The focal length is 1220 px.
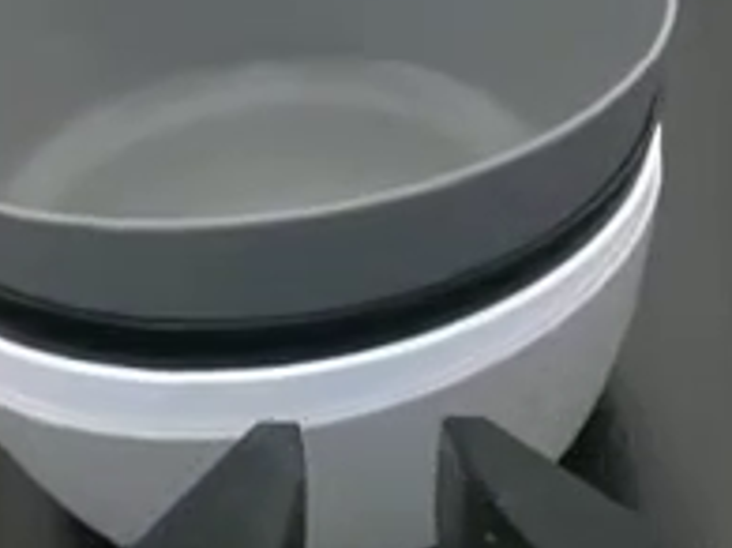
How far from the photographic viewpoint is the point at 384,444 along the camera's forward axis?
19.4cm

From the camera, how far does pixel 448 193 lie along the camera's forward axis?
0.169 metres

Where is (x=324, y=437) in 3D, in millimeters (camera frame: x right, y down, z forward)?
(-7, 25, 189)

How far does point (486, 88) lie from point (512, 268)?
104 mm

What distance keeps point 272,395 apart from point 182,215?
3.93 inches

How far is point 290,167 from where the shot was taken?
0.282 m

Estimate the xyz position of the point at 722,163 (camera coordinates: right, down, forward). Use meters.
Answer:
(0.094, -0.030, 0.336)

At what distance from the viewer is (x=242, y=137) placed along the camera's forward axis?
0.291 meters

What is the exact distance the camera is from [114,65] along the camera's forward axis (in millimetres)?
288

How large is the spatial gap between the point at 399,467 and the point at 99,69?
13.5 centimetres

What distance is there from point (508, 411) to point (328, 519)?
0.036m

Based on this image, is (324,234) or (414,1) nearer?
(324,234)

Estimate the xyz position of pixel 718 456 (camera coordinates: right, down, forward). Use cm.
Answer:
(7.1, 3.7, 25.6)

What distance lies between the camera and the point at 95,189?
0.908 ft

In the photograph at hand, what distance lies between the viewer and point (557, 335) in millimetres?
200

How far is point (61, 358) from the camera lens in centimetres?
19.0

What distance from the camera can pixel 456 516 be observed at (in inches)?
3.89

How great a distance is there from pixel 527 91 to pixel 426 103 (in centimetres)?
2.8

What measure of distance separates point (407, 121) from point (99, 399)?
124mm
